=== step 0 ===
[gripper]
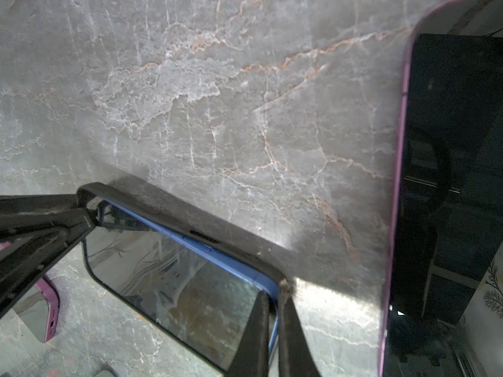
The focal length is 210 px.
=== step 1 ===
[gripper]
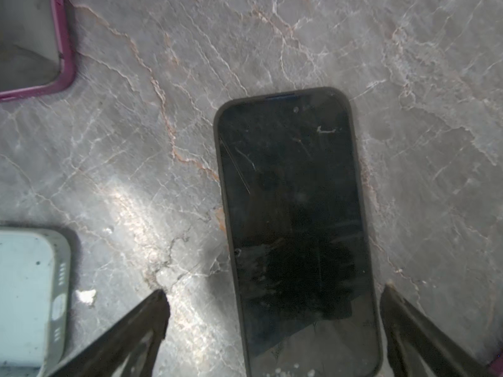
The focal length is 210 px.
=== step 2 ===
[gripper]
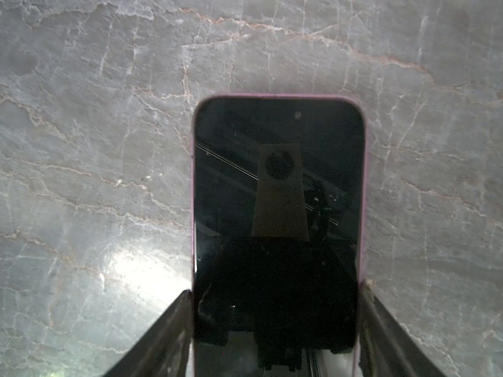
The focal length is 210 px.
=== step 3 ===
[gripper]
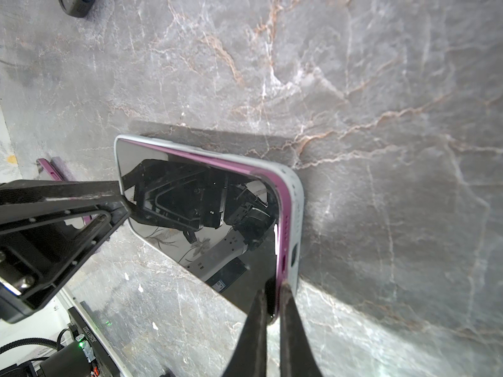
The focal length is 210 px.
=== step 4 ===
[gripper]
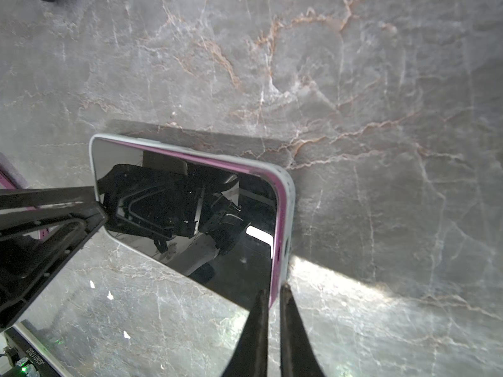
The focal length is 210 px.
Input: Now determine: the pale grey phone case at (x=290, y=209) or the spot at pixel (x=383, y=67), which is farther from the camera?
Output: the pale grey phone case at (x=290, y=209)
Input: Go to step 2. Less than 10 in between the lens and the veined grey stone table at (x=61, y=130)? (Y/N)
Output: Y
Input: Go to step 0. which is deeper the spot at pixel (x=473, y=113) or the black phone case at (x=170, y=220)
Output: the black phone case at (x=170, y=220)
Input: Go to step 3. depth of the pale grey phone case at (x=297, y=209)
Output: approximately 3.5 in
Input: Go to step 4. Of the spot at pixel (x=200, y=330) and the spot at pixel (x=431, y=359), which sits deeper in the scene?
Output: the spot at pixel (x=200, y=330)
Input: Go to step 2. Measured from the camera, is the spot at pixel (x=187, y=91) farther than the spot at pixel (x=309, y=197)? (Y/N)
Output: Y
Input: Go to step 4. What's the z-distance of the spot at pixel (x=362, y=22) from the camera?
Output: approximately 2.9 in
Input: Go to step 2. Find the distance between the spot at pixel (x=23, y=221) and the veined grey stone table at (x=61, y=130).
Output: approximately 2.0 in
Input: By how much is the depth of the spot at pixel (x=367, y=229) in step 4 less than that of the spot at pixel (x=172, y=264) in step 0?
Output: 1.8 in
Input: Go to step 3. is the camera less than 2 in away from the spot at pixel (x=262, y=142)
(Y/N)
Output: N
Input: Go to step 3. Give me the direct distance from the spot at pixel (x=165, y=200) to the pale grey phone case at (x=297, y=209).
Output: approximately 3.7 in
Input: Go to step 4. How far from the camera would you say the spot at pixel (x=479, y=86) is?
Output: approximately 2.4 in
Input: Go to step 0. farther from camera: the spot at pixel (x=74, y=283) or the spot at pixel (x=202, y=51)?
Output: the spot at pixel (x=74, y=283)
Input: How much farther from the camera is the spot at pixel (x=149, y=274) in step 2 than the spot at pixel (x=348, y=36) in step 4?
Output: 1.7 in
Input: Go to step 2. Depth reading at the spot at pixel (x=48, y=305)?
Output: approximately 5.0 in
